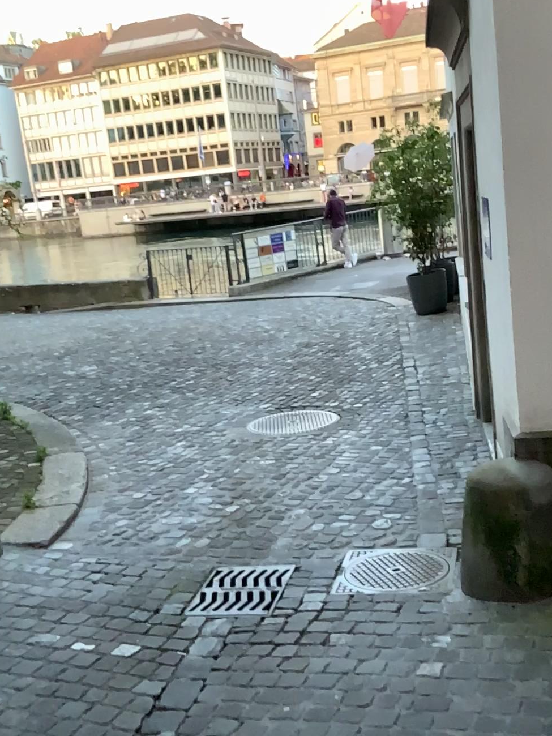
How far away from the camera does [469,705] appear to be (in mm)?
2673

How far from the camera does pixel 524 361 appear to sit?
11.5 feet

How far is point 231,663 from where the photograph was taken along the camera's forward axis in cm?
325

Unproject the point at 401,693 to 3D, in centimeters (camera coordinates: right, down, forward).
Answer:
(39, 102, 282)

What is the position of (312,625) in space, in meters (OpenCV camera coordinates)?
(0.14, 0.99, 3.49)

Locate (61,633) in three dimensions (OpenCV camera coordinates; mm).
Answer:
(-841, 1044, 3594)

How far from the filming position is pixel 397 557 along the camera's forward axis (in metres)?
4.14

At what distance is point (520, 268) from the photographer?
3.42 m

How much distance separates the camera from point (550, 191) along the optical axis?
3.35m

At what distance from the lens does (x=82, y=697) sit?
309 centimetres

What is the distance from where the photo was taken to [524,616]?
10.6 feet

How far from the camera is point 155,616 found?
147 inches
